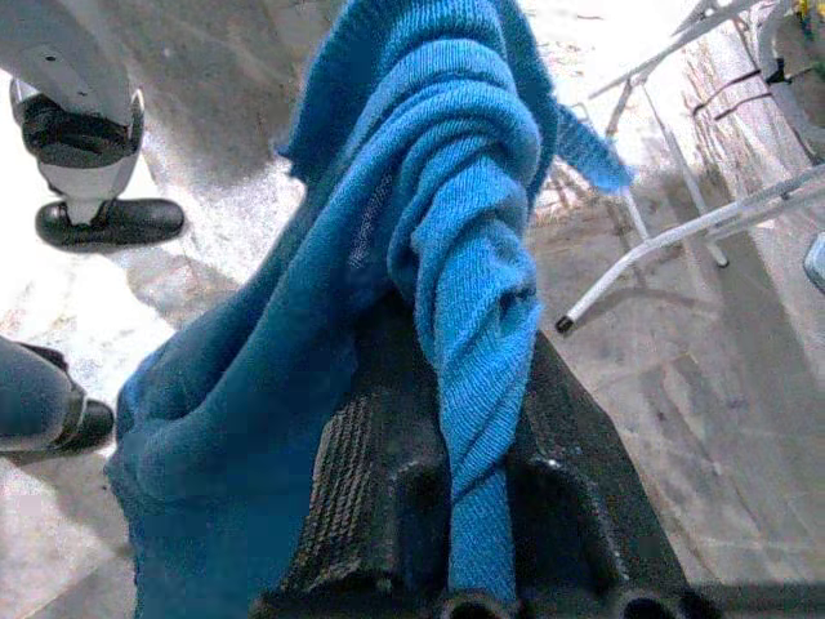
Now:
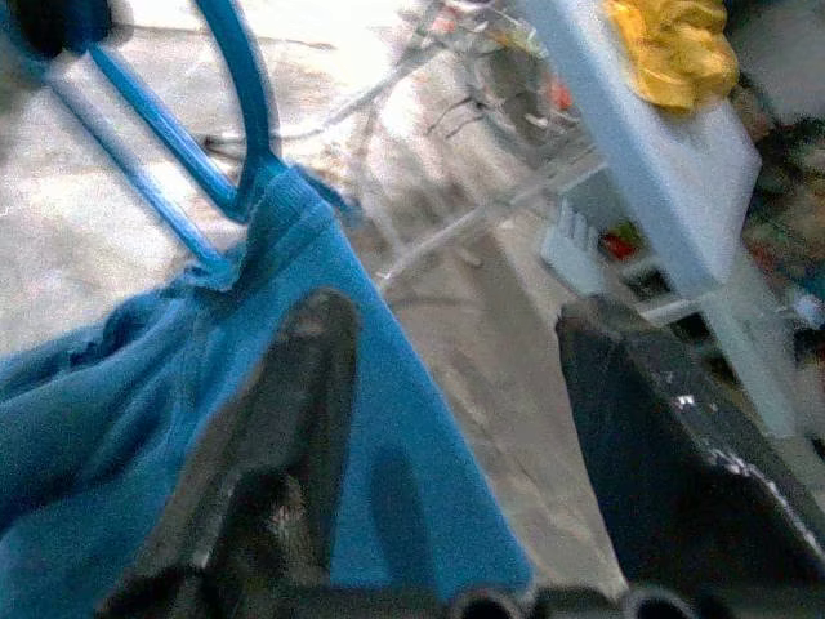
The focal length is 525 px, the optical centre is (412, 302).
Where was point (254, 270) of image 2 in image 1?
moved
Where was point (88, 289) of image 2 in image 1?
hidden
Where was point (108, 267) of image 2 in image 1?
hidden
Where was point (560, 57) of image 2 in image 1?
out of view
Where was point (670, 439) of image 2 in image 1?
on the gripper
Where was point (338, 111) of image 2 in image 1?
[602, 83]
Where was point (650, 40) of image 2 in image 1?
out of view
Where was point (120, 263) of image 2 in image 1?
hidden
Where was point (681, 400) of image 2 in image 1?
on the gripper
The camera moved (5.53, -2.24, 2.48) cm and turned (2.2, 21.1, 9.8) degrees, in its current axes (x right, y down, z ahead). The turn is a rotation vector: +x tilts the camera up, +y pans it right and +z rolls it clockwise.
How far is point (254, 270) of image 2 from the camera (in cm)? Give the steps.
In image 1: it moved, so can't triangulate
Depth by eye ~ 13.7 cm
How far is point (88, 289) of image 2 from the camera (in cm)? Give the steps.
In image 1: hidden, so can't triangulate
Depth by eye ~ 82.8 cm
